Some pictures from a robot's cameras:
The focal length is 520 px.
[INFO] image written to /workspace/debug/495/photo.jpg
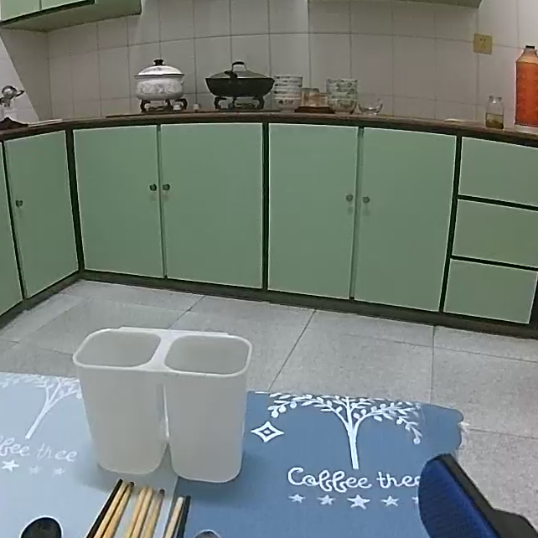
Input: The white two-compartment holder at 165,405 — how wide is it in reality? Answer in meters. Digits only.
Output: 0.144
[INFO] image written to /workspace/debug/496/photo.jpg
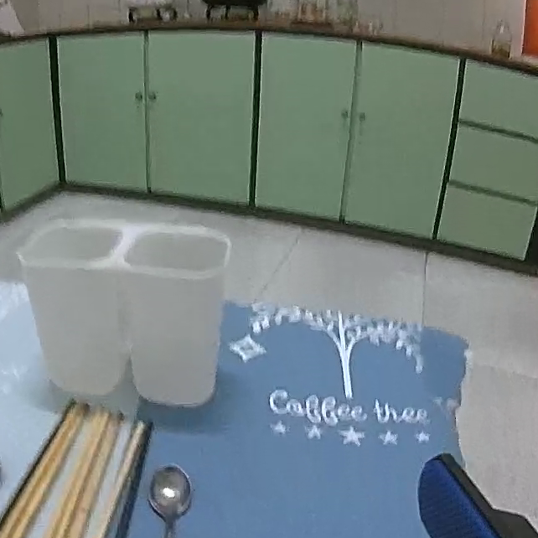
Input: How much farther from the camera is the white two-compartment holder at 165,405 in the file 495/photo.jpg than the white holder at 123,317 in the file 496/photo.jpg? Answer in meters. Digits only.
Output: 0.074
